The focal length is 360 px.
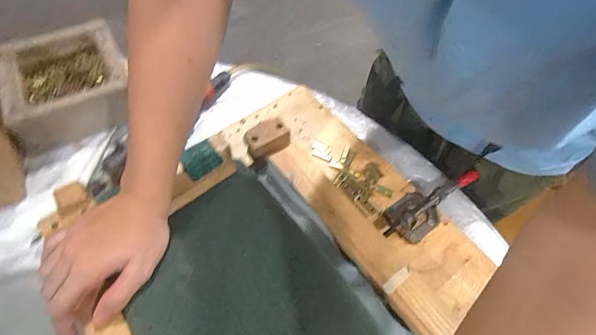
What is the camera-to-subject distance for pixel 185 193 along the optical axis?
1.425ft

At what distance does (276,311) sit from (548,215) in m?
0.26

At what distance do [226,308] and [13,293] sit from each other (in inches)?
10.68

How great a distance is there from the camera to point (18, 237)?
438 millimetres

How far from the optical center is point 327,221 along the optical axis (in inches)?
17.16

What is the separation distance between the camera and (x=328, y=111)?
0.58 metres

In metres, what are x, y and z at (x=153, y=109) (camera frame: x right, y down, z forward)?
(-0.138, -0.055, 0.339)

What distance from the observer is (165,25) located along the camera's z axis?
0.31 m

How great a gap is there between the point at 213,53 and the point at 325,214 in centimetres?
22.6

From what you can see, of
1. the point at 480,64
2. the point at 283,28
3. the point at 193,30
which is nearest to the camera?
the point at 480,64

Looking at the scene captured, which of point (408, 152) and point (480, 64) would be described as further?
point (408, 152)

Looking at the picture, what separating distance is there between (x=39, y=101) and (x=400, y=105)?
0.59 metres

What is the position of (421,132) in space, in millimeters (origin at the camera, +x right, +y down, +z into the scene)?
(235, -67, 675)

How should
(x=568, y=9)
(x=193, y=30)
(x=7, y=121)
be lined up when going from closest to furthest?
(x=568, y=9), (x=193, y=30), (x=7, y=121)

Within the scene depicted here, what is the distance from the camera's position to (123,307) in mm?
362

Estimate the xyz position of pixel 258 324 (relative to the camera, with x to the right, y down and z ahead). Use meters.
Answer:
(-0.039, 0.154, 0.350)

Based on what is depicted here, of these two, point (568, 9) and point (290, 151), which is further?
point (290, 151)

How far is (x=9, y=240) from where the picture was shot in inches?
17.20

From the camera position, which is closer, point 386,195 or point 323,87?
point 386,195

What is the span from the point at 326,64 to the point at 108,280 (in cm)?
160.4

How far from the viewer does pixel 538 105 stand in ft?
0.78

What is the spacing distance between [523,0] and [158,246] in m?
0.37

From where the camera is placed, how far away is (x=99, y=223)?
1.190 feet
